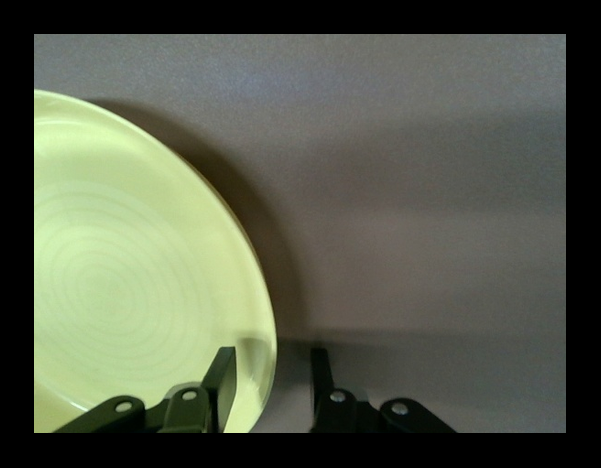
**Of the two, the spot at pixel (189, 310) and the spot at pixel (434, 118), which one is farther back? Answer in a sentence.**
The spot at pixel (189, 310) is farther.

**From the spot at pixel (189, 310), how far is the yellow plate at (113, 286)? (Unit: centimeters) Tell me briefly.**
Roughly 3.9 cm in a straight line.

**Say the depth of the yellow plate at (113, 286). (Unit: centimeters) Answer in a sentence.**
It's about 16.6 cm away.

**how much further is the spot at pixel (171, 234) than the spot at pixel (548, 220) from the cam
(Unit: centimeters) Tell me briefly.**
Estimated 2.9 cm.

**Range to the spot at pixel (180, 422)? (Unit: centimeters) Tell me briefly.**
Maybe 10.2 cm.

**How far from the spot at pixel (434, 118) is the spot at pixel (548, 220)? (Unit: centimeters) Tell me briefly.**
approx 5.3 cm

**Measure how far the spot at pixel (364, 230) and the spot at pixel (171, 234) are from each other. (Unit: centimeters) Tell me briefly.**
Around 8.1 cm, point to point.

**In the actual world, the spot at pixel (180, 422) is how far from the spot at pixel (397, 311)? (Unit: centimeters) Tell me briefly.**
Around 8.9 cm, point to point.

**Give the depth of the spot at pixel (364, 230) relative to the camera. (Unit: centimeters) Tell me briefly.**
Around 13.5 cm.

